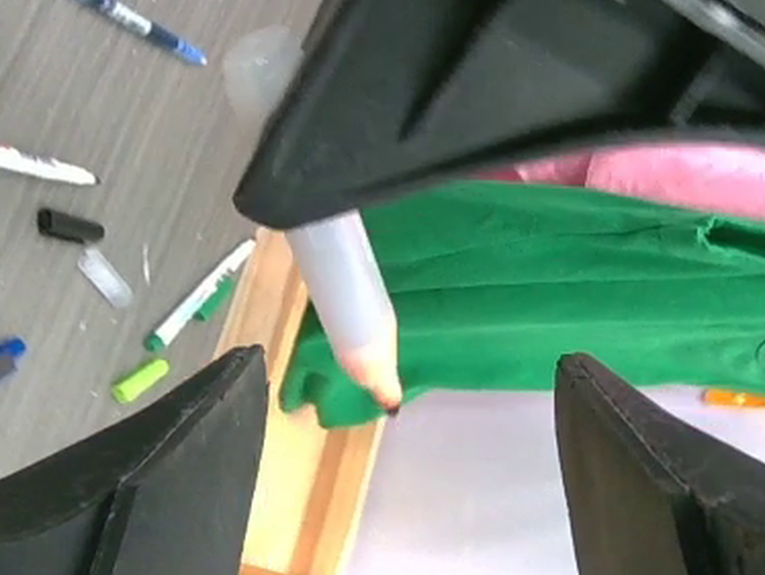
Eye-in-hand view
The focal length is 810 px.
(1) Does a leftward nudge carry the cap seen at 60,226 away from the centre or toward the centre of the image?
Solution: away from the centre
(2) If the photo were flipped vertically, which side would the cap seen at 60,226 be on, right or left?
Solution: left
